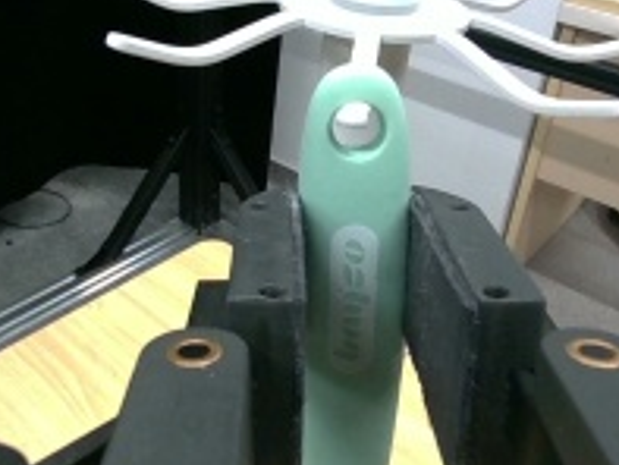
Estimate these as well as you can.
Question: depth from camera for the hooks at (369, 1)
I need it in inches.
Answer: 5.2in

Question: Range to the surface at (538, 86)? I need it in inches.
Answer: 57.2in

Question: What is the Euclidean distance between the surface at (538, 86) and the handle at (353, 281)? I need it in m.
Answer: 1.461m

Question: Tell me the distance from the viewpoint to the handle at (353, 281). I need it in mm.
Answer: 111mm

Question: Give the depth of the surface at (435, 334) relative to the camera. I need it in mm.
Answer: 91mm

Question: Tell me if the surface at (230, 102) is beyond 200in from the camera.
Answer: Nope

